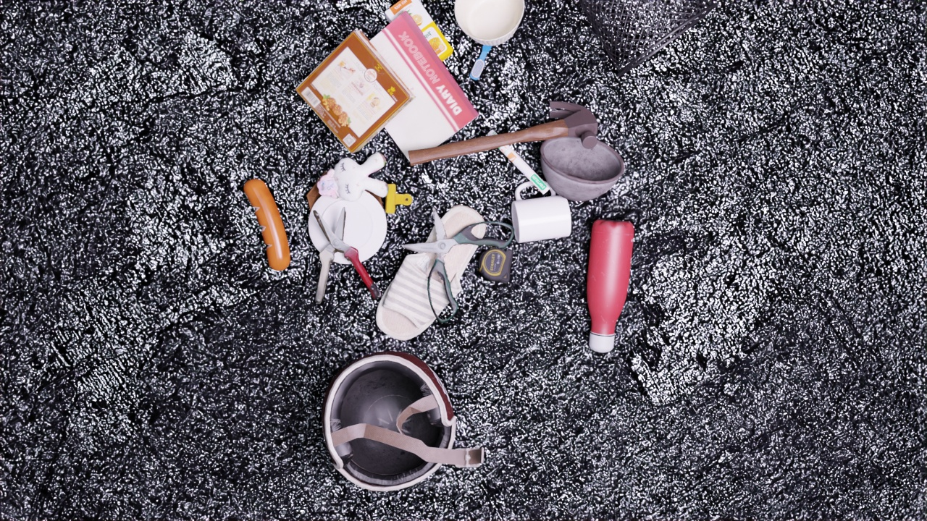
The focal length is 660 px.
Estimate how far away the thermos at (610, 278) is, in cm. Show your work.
Edges: (613, 220), (601, 353)
True span across the line of sight ≈ 23.9 cm
Span in the image = √((613 - 601)² + (353 - 220)²) = 134 px
Distance = focal length × true span / span in the image = 660 × 23.9 / 134 = 117.7 cm
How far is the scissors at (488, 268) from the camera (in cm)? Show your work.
Edges: (435, 211), (436, 321)
True span across the line of sight ≈ 19.1 cm
Span in the image = √((436 - 435)² + (321 - 211)²) = 110 px
Distance = focal length × true span / span in the image = 660 × 19.1 / 110 = 114.6 cm
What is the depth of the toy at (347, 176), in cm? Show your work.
Edges: (318, 192), (386, 183)
True span across the line of sight ≈ 11.6 cm
Span in the image = √((386 - 318)² + (192 - 183)²) = 69 px
Distance = focal length × true span / span in the image = 660 × 11.6 / 69 = 111.0 cm
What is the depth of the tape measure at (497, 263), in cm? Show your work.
Edges: (495, 247), (495, 281)
True span across the line of sight ≈ 6.1 cm
Span in the image = 281 - 247 = 34 px
Distance = focal length × true span / span in the image = 660 × 6.1 / 34 = 118.4 cm
